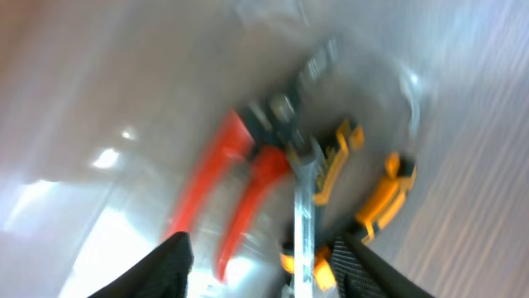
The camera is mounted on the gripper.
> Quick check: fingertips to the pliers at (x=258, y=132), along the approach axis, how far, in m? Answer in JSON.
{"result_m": 0.080}
